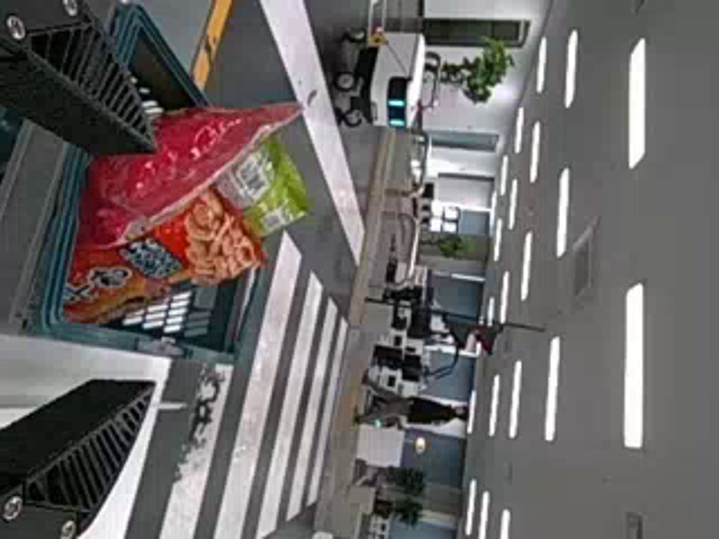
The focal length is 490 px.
Query: Let me know the depth of point [654, 25]. Tell me briefly.
Result: Looks like 4.64 meters.
Query: Compute the depth of point [688, 162] in camera coordinates. Tell me briefly.
Result: Approximately 3.60 meters.
Query: Compute the norm of the vector from point [517, 97] to point [578, 102]. Tell me briefly.
Result: Straight line: 5.83 meters.
Query: Can you estimate how far point [592, 203] is from point [688, 162]? Tell me briefly.
Result: 2.17 meters
Query: How far are point [654, 25] and point [717, 147] from each other? Answer in a sentence.
Result: I'd say 2.05 meters.
